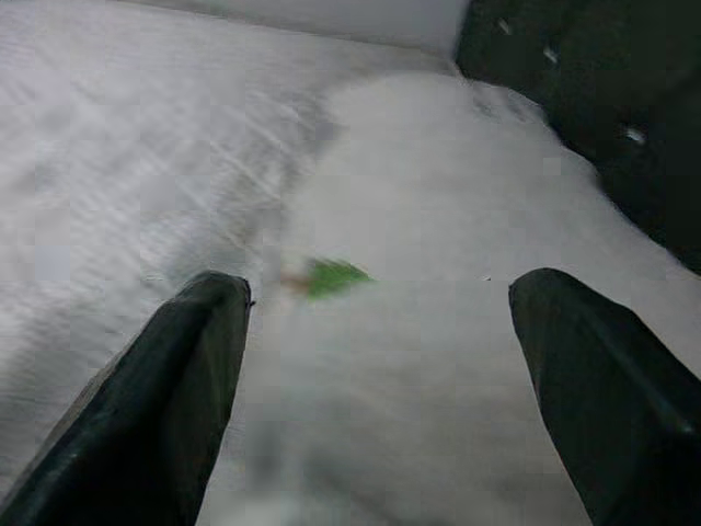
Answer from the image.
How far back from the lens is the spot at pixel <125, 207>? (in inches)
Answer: 20.0 in
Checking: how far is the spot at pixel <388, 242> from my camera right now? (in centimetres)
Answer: 28.2 cm
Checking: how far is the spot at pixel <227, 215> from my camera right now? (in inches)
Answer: 20.7 in
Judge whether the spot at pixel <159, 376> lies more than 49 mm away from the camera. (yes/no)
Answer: Yes
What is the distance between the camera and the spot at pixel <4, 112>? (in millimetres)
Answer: 653 mm
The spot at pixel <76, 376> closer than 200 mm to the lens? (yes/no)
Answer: No
